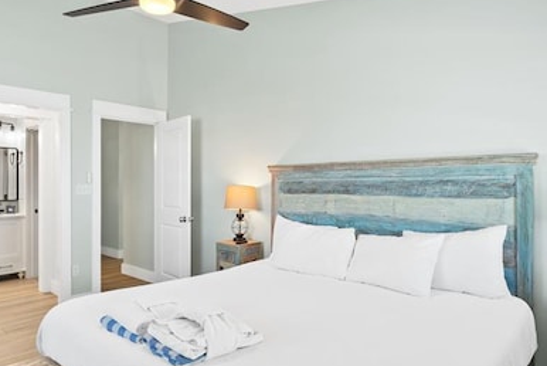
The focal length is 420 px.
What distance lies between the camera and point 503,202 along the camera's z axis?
274 cm

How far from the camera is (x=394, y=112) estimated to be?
10.7 feet

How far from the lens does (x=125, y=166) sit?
236 inches

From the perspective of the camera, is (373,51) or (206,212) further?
(206,212)

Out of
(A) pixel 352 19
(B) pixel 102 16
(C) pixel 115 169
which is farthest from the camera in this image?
(C) pixel 115 169

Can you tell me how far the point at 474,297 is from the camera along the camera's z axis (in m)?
2.52

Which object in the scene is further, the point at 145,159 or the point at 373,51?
the point at 145,159

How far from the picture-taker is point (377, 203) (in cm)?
324

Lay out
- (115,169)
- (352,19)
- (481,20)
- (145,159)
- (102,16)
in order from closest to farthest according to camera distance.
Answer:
(481,20)
(352,19)
(102,16)
(145,159)
(115,169)

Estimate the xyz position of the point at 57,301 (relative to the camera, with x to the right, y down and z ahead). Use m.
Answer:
(-2.35, 1.28, 4.32)

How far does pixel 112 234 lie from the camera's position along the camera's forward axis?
690 centimetres

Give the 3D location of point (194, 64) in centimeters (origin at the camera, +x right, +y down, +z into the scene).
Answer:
(-91, -133, 469)

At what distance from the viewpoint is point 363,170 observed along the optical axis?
3.34m

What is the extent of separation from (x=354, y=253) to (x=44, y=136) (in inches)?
145

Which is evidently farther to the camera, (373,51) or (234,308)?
(373,51)

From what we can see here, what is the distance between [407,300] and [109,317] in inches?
64.0

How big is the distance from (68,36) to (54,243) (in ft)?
7.62

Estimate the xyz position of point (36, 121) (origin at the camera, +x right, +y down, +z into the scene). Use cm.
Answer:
(-313, -81, 527)

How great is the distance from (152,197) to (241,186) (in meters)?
1.98

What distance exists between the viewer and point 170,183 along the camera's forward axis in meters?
4.62

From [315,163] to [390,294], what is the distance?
4.67 feet

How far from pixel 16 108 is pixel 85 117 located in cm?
65

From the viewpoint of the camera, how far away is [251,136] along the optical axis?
4.17m
